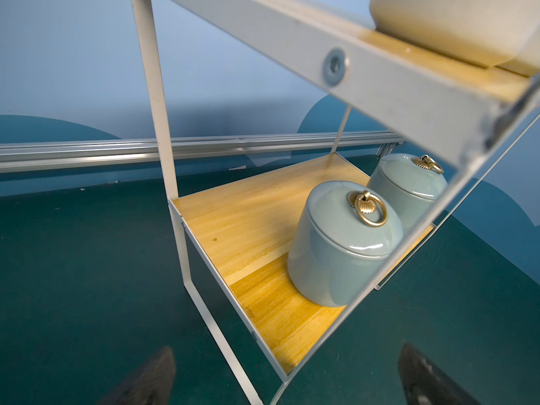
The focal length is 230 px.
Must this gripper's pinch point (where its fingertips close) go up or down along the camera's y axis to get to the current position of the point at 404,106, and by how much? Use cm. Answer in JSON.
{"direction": "up", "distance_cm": 7.6}

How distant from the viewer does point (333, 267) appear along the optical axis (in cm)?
15.5

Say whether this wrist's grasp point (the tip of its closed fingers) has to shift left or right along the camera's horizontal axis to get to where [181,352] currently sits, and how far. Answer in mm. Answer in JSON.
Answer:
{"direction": "left", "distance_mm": 119}

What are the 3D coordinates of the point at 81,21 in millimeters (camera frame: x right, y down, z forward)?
(-261, -237, 355)

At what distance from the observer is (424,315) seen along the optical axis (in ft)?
1.25

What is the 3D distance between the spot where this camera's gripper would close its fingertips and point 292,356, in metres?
0.09

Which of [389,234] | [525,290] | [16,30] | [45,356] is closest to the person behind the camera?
[389,234]

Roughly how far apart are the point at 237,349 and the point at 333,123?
60.2 cm

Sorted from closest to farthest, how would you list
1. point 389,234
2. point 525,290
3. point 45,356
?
point 389,234
point 45,356
point 525,290

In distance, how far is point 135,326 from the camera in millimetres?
299

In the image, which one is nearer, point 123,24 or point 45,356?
point 45,356

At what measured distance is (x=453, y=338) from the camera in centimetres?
35.9

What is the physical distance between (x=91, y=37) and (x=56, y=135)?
164 millimetres

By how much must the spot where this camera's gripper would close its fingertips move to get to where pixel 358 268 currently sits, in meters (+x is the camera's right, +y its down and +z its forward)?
(0.054, -0.014, 0.057)

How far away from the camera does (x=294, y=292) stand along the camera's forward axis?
0.648ft

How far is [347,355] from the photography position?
1.025 feet

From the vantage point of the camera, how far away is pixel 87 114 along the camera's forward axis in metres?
0.42

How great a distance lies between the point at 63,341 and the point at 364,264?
355mm

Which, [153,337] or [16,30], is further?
[16,30]

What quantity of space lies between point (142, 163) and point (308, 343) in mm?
451

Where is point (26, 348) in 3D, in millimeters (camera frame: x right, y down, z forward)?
(-277, 156, 268)

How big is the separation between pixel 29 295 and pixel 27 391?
0.366ft

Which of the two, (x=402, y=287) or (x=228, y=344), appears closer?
(x=228, y=344)

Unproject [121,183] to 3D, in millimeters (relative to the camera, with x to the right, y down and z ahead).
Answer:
(-294, -33, 478)

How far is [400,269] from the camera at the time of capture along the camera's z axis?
446 mm

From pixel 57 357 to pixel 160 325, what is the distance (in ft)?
0.35

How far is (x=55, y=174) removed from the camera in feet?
1.40
